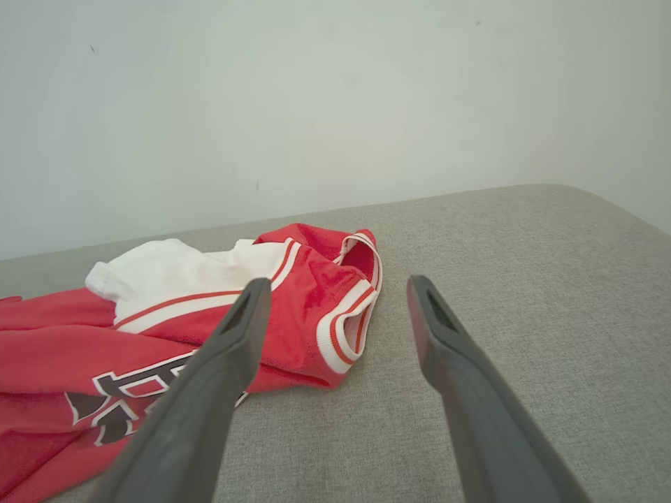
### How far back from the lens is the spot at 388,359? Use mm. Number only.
224

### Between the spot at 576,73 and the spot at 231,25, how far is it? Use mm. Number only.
535

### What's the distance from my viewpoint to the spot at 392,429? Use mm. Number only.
186

